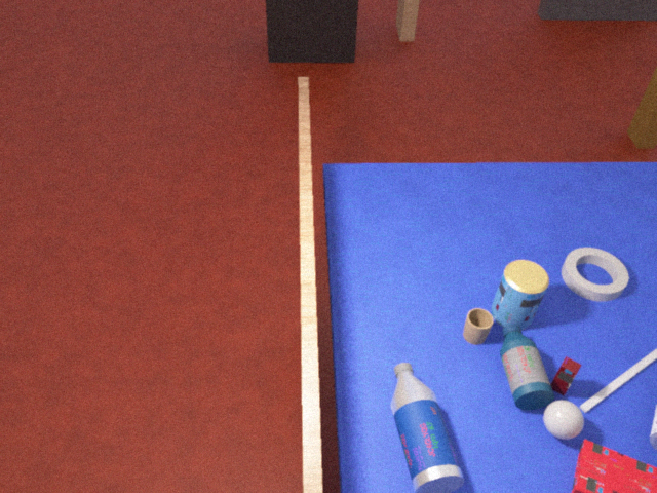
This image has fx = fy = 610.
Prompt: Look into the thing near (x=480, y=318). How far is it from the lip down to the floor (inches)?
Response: 1.6 inches

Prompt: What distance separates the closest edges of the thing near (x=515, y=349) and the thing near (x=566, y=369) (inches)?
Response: 0.5 inches

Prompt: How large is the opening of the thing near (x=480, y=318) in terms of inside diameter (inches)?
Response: 1.5 inches

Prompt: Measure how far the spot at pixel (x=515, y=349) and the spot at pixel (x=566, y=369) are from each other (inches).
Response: 3.1 inches

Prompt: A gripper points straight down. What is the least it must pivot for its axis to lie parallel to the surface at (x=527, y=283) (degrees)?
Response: 89°

